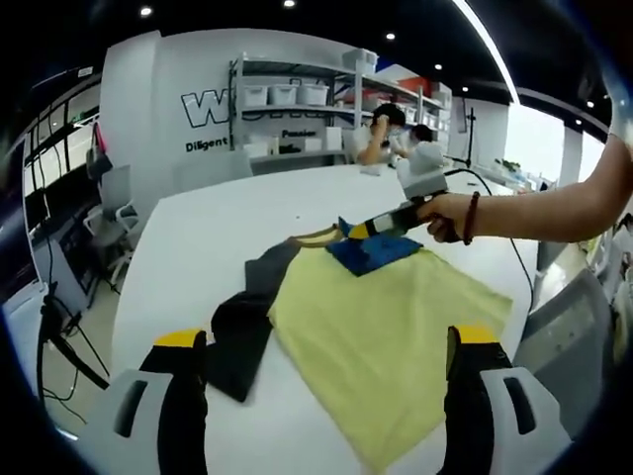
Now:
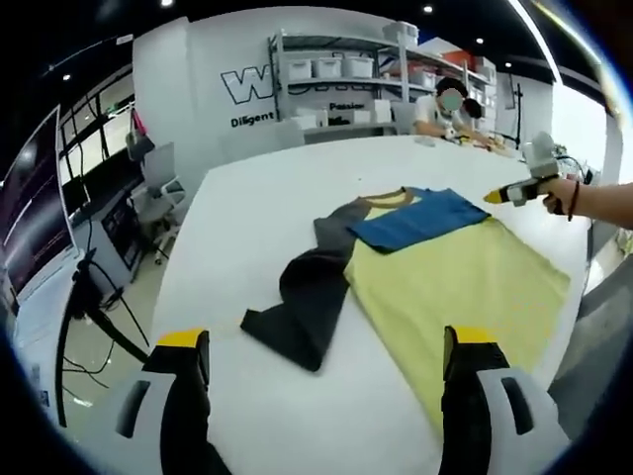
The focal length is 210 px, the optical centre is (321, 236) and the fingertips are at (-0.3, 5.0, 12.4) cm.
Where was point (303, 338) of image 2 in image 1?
[230, 374]
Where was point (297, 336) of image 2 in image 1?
[225, 373]
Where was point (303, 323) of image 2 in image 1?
[230, 361]
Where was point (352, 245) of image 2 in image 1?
[277, 288]
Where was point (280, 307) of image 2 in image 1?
[212, 346]
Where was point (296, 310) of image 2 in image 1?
[224, 350]
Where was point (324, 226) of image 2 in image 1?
[254, 268]
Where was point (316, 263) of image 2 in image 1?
[242, 307]
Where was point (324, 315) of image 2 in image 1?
[249, 355]
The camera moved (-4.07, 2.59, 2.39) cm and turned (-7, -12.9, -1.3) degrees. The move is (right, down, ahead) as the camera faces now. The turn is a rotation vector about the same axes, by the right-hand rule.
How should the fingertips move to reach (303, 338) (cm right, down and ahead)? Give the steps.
Match in image 1: (230, 374)
Lens distortion: too large to triangulate
Depth ≈ 19.2 cm
Right of the camera ≈ -1.7 cm
Down from the camera ≈ 10.1 cm
From the fingertips = (right, down, depth) − fingertips = (-1.7, 10.1, 19.2) − (-0.3, 5.0, 12.4) = (-1.4, 5.1, 6.8) cm
Is that point where the fingertips would close? no
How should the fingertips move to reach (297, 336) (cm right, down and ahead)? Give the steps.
Match in image 1: (225, 373)
Lens distortion: too large to triangulate
Depth ≈ 19.4 cm
Right of the camera ≈ -2.4 cm
Down from the camera ≈ 10.1 cm
From the fingertips = (right, down, depth) − fingertips = (-2.4, 10.1, 19.4) − (-0.3, 5.0, 12.4) = (-2.1, 5.1, 7.0) cm
Is that point where the fingertips would close? no
